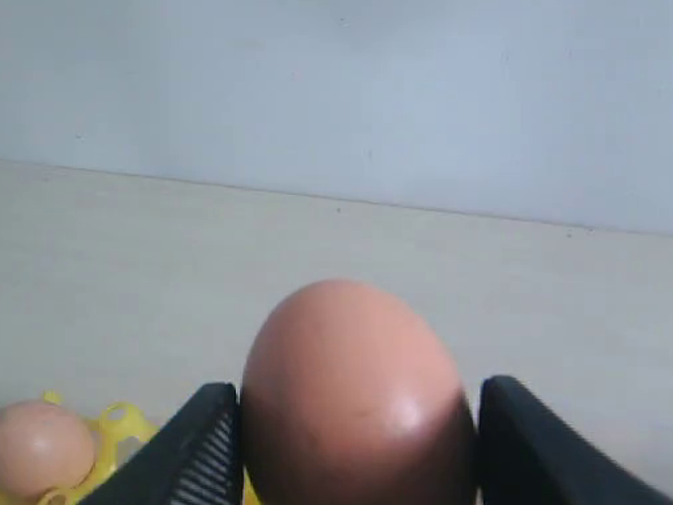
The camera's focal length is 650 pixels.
Query: In terms of distance from the camera, does the point at [428, 428] exceed the point at [244, 143]?
(A) No
(B) Yes
Result: A
Query: In this picture, how far from the camera is the point at [138, 363]?
(A) 40.3 centimeters
(B) 66.7 centimeters
Result: A
Query: I'd like the distance from the camera to the point at [24, 418].
(A) 29.7 centimeters
(B) 15.1 centimeters
Result: A
Query: Which is more close to camera, the point at [640, 62] or the point at [262, 392]?
(A) the point at [640, 62]
(B) the point at [262, 392]
Result: B
Query: Tell me if the point at [351, 36] is nearer to the camera than 20 centimeters.
(A) No
(B) Yes
Result: A
Query: How far from the point at [640, 62] is the point at [351, 36]?
(A) 43.7 centimeters
(B) 17.0 centimeters
(C) 70.0 centimeters
(D) 27.3 centimeters
Result: B
